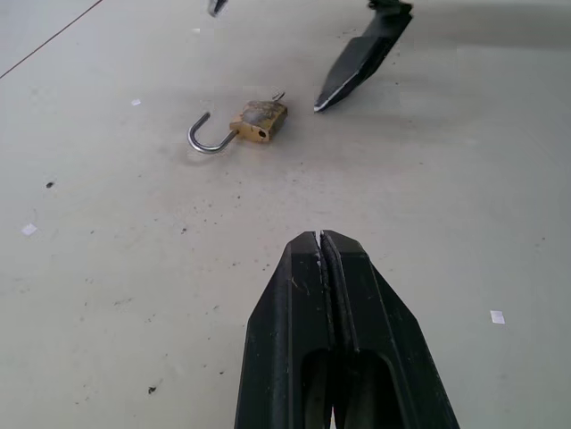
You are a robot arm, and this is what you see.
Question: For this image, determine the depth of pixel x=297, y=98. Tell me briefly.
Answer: Estimated at 8.2 in.

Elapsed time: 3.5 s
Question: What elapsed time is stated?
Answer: 3.5 s

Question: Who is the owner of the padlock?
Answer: The photo does not show that.

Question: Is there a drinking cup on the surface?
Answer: No, there is not.

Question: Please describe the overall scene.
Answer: A pale surface marked with small dark specks and a few white flecks lies beneath a black gripper, whose fingers extend from the bottom edge. A worn, brass-coloured padlock with its shackle open rests on the surface towards the top. Near it, another dark, tapered object enters from the upper edge.

